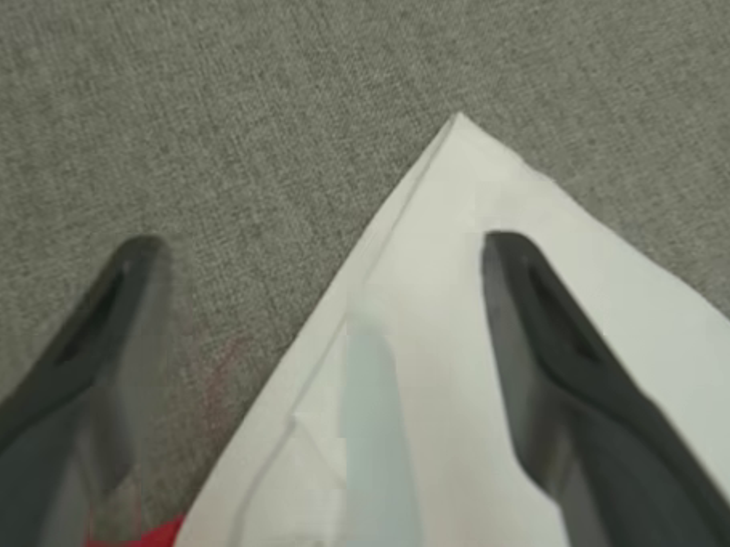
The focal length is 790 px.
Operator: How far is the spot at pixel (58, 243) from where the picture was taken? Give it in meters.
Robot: Approximately 0.141m
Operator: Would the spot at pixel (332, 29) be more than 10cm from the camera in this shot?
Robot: Yes
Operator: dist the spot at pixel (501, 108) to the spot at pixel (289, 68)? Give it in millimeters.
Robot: Approximately 47mm
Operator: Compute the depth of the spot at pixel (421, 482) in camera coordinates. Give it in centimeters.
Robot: Approximately 14.5cm
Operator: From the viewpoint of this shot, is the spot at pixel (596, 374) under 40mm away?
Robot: No
